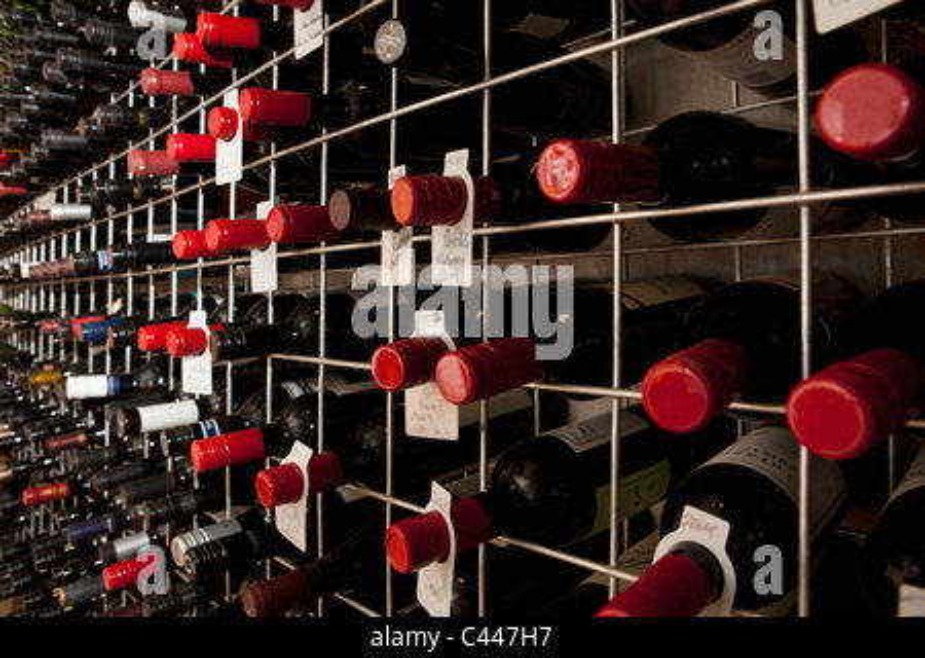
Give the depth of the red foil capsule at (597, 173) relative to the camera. 43.5 cm.
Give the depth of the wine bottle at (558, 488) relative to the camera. 55.2 cm.
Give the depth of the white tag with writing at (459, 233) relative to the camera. 54.4 cm.
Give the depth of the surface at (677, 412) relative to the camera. 41.1 cm.
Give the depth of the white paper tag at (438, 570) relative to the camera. 54.8 cm.
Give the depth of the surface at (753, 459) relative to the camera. 48.2 cm.
